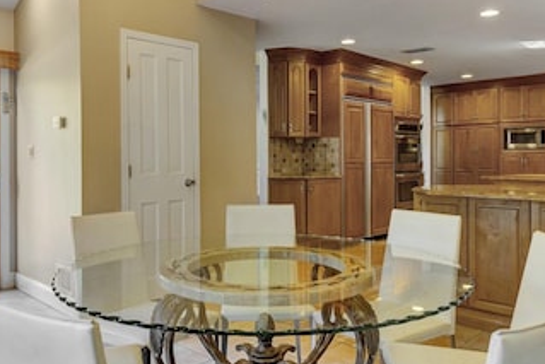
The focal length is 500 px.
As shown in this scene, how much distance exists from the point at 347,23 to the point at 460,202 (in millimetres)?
1956

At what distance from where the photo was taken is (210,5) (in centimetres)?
385

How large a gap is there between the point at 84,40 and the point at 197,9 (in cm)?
101

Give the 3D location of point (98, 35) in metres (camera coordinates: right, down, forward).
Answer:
(-1.13, -0.96, 3.19)

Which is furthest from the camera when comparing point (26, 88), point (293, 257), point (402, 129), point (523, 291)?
point (402, 129)

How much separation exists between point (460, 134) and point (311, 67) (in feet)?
11.4

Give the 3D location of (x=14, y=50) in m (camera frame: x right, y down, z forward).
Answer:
(-2.22, -1.14, 4.22)

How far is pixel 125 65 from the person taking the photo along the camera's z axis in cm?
334

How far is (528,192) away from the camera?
3431mm

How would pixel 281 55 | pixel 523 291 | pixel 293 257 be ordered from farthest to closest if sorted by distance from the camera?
1. pixel 281 55
2. pixel 293 257
3. pixel 523 291

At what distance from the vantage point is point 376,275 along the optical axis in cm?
198

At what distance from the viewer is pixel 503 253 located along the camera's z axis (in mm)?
3321

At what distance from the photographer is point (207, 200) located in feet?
12.8

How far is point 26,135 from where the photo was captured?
4.02 metres

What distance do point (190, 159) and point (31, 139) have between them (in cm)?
131

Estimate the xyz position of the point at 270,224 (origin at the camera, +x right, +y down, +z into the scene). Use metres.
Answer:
(-0.01, 0.24, 2.88)

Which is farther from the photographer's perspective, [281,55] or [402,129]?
[402,129]

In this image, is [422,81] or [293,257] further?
[422,81]

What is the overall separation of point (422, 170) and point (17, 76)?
5.59 m

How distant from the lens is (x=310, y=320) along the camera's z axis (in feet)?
4.85

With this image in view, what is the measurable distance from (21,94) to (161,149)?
1.50 m

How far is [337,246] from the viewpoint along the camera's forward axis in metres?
2.48
